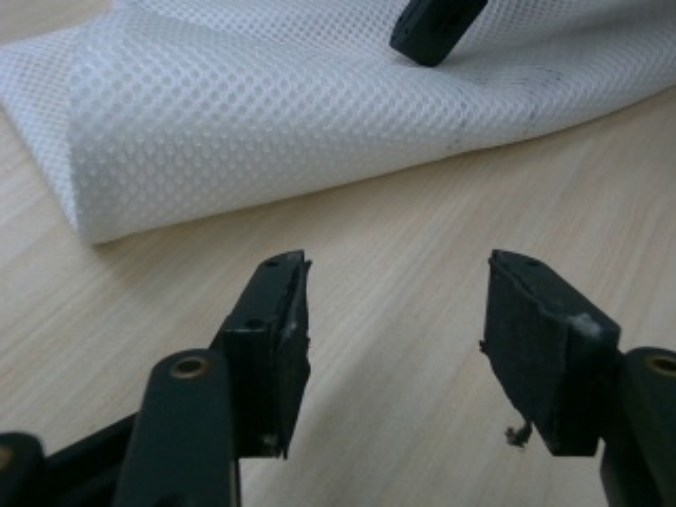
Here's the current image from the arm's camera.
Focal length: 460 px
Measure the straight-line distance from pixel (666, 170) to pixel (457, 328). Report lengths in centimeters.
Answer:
About 12.1cm apart.
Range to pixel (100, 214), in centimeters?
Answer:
Depth: 15.0cm.
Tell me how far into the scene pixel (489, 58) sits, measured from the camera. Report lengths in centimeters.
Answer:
It's about 22.2cm away.
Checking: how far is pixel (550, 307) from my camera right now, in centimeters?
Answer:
I'd say 7.6cm.
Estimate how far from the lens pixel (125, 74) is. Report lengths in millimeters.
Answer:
Depth: 141mm.
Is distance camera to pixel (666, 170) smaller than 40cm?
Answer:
Yes.
